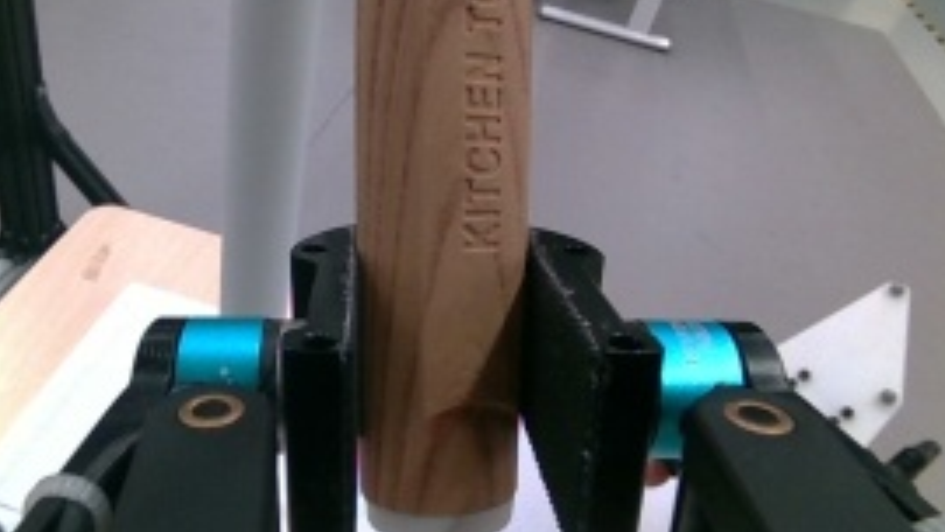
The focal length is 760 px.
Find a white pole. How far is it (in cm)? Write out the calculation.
Position in the image: (267, 64)
Endpoints: (232, 75), (313, 78)
Apparent span = √((313 − 232)² + (78 − 75)²) = 81 px
Physical span ≈ 1.8 cm
Distance from the camera = focal length × physical span / apparent span = 760 × 1.8 / 81 = 16.9 cm
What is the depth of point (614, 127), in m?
2.190
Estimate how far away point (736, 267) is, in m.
1.754
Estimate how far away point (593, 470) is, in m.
0.076
